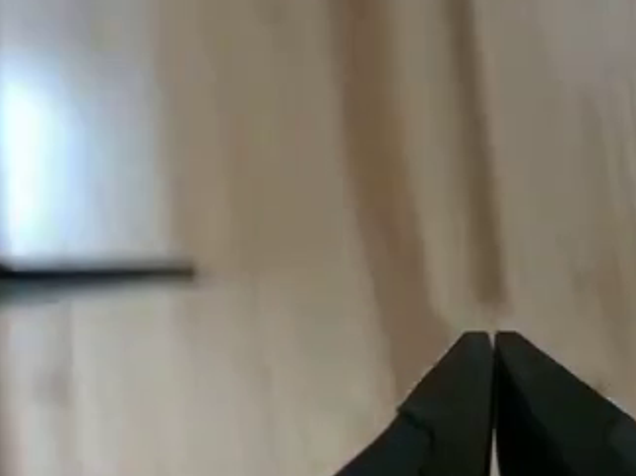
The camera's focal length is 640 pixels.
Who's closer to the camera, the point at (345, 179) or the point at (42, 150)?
point at (345, 179)
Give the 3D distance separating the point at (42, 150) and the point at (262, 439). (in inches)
10.2
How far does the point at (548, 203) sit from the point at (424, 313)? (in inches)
3.6
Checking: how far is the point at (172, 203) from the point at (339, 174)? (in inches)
4.8
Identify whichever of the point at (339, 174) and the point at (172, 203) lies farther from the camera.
point at (172, 203)
